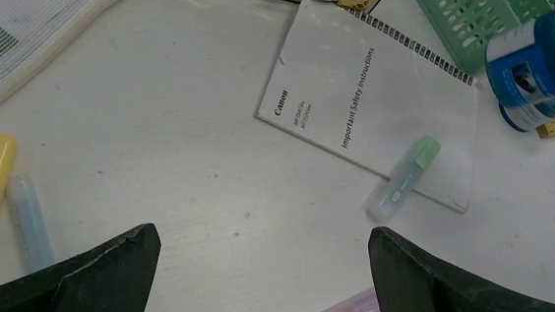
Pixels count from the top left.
In a vertically flipped version of this photo, is the blue-lidded jar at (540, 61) on the left or right? -> right
If the blue-lidded jar were mistakenly moved to exactly where the spiral booklet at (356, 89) is, would it shift to the right or left? -> left
